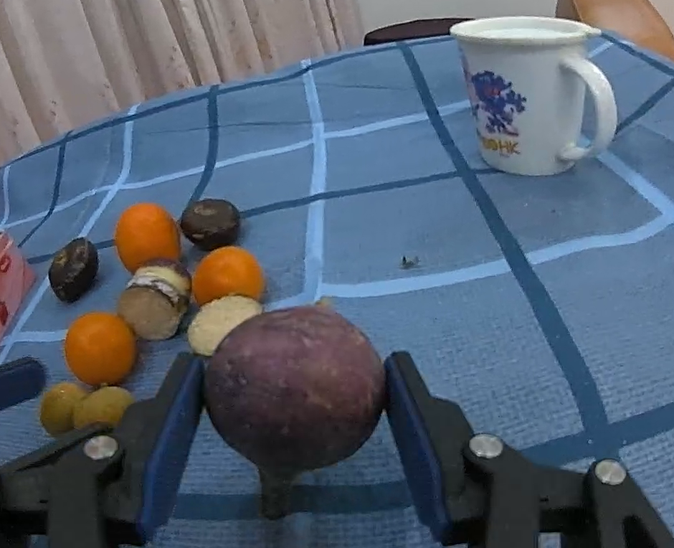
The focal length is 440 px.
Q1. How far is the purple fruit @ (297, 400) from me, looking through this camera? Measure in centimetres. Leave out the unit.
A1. 9.6

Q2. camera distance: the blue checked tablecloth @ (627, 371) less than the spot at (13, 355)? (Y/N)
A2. Y

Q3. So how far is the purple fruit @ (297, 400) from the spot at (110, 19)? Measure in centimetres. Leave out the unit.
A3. 150.2

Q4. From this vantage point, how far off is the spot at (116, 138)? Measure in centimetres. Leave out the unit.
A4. 43.5

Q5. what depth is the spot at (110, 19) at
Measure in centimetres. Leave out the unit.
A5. 110.8

